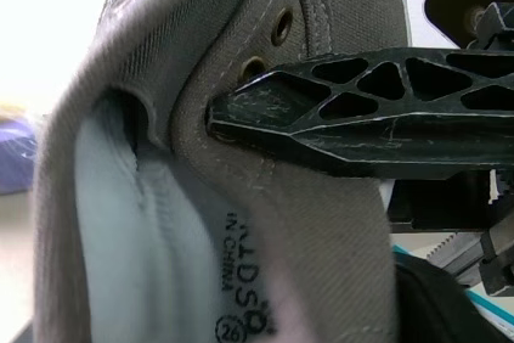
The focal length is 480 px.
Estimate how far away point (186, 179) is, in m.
0.087
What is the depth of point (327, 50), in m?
0.095
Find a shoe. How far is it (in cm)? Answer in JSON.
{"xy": [216, 315], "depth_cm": 8.2}
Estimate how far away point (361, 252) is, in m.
0.074
